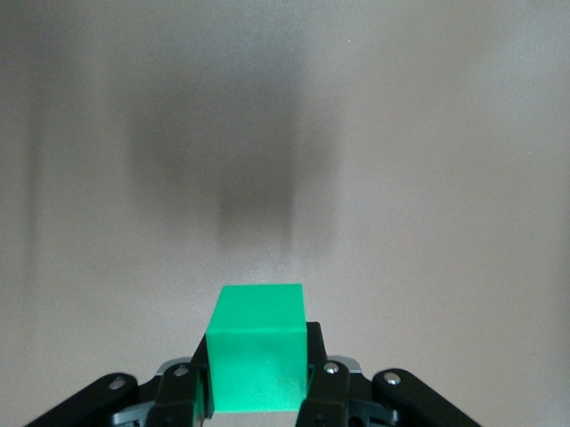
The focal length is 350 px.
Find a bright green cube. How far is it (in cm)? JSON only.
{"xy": [256, 334], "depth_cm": 11.9}
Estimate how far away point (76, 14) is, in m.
0.218
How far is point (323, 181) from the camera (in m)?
0.246
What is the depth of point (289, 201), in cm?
24.6
